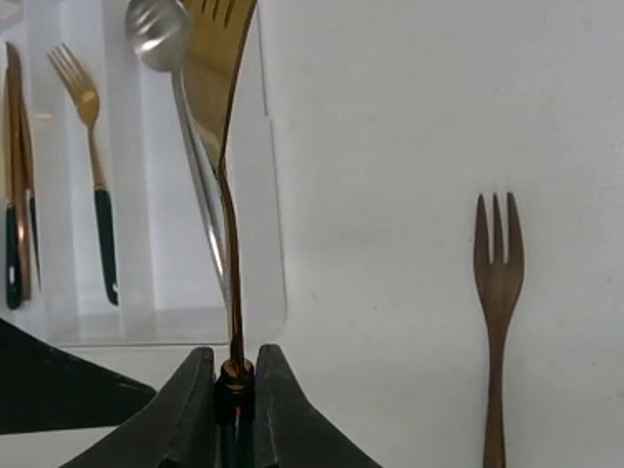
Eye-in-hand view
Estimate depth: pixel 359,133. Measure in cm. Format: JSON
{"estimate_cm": 37.0}
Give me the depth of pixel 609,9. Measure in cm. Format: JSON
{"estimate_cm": 30.9}
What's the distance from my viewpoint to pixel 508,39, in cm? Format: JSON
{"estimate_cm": 33.1}
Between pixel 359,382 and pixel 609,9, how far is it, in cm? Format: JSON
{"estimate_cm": 21.9}
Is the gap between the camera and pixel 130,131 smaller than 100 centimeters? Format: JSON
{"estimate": true}
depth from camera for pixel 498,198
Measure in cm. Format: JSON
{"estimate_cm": 33.1}
